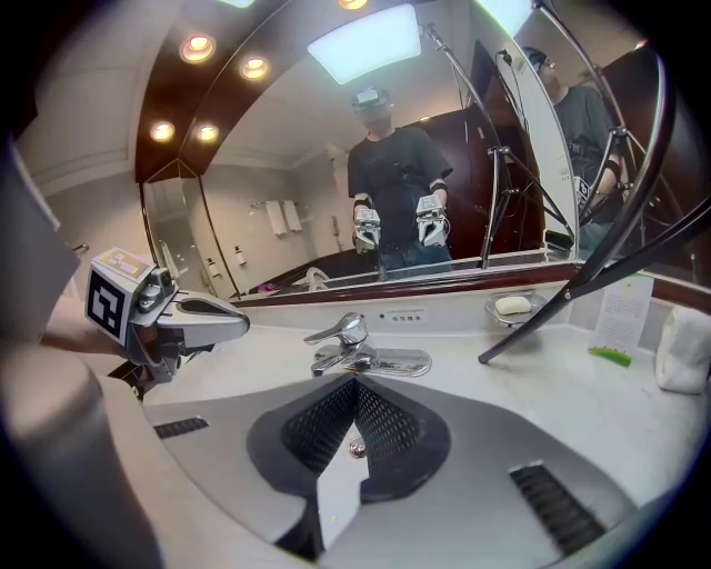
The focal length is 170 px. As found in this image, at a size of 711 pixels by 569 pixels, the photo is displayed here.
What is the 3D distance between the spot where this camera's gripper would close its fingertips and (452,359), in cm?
25.7

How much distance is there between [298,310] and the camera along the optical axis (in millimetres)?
515

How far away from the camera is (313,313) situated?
0.49 metres

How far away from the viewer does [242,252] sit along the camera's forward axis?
1292mm

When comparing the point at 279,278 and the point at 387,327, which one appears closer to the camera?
the point at 387,327

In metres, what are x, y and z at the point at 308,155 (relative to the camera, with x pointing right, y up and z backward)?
(-0.568, 1.541, -1.611)

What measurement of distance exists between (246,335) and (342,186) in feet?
5.55

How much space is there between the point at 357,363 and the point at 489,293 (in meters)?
0.28

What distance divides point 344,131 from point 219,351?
215.3 centimetres

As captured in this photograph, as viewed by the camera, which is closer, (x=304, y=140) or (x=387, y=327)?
(x=387, y=327)

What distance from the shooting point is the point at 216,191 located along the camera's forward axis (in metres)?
1.07

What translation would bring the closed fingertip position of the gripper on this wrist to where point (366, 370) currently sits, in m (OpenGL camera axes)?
(0.024, -0.110, -0.205)

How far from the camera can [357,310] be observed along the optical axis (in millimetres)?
413

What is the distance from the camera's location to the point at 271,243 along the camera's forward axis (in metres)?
1.54

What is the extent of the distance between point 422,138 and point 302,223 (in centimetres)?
158.7

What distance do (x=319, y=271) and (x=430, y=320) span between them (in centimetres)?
153.8

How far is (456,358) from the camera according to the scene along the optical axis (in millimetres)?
269

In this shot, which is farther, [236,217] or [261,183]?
[261,183]

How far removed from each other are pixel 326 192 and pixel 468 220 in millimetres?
1505

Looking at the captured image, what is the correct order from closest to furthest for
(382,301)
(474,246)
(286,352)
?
(382,301) → (286,352) → (474,246)

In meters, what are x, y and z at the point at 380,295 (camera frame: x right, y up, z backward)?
(0.050, -0.016, -0.360)

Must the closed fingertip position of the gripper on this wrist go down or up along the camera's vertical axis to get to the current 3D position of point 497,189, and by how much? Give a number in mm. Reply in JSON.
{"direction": "up", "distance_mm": 320}

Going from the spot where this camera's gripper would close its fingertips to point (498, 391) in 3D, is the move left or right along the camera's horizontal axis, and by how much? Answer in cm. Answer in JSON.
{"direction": "right", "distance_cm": 21.4}

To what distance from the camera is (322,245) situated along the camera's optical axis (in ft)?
6.53

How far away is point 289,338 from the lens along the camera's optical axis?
519mm

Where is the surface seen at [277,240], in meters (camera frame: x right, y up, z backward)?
(-0.823, 0.486, -1.599)

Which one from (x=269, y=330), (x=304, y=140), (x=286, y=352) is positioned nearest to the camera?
(x=286, y=352)
